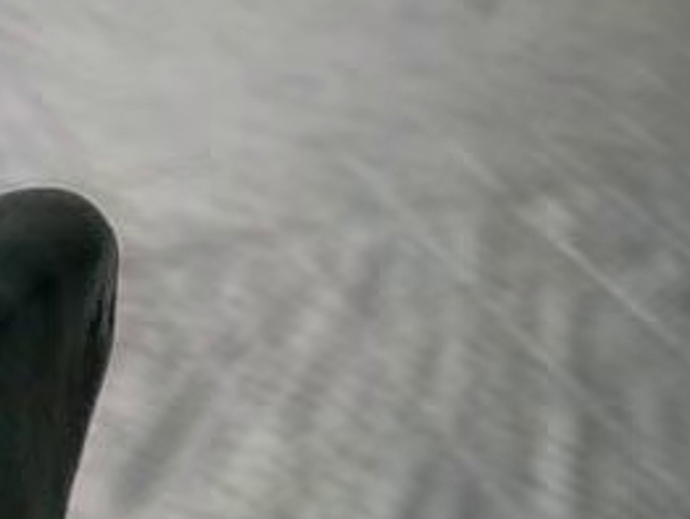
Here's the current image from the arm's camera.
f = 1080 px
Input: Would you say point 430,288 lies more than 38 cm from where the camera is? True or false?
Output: true
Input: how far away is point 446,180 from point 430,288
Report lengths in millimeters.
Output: ~132 mm
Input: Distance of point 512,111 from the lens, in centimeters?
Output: ~90.0 cm
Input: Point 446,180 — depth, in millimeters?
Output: ~797 mm
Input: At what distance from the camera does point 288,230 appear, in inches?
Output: ~28.4 in
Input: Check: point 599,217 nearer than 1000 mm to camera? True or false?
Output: true
